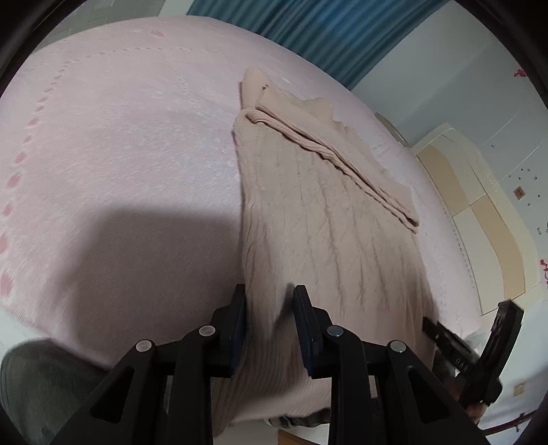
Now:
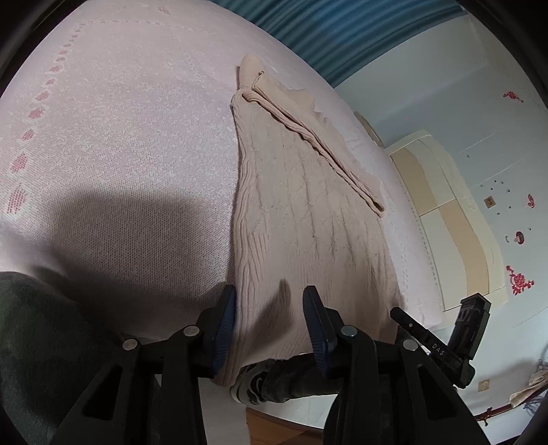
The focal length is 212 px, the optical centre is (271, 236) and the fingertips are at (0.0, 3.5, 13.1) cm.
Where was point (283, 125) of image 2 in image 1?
[297, 146]
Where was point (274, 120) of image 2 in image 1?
[287, 141]
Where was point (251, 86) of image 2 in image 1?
[255, 104]
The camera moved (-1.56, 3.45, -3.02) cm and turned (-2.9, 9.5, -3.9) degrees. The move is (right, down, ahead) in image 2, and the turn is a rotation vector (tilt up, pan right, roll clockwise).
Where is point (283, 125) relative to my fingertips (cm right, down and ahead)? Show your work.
Match in image 1: (297, 146)
Lens distortion: too large to triangulate
Depth by eye ≈ 25.9 cm
Right of the camera ≈ 1.6 cm
Down from the camera ≈ -15.1 cm
Offset = (right, down, depth) − fingertips = (1.6, -15.1, 25.9) − (0.0, 3.5, 13.1) = (1.6, -18.6, 12.8) cm
Between the fingers? no
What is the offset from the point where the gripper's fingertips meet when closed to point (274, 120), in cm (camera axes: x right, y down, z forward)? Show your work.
Match in image 1: (287, 141)
Lens distortion: significant, but it mostly cancels in the depth
With the camera's turn undone = (287, 141) rotated by (2.9, -9.5, 3.9) degrees = (259, 128)
Disparity in x = 259 − 274 = -15 px
Pixels from centre = 259 − 271 = -12 px
Depth = (focal length × move right − pixels from centre × move ahead) ÷ disparity = (212 × (-1.56) − (-12) × (-3.02)) ÷ (-15) = (-330.72 − 36.24) ÷ (-15) = -366.96 ÷ (-15) = 24.5 cm
Right of the camera ≈ 0.4 cm
Down from the camera ≈ -15.1 cm
Offset = (right, down, depth) − fingertips = (0.4, -15.1, 24.5) − (0.0, 3.5, 13.1) = (0.4, -18.6, 11.4) cm
Between the fingers? no
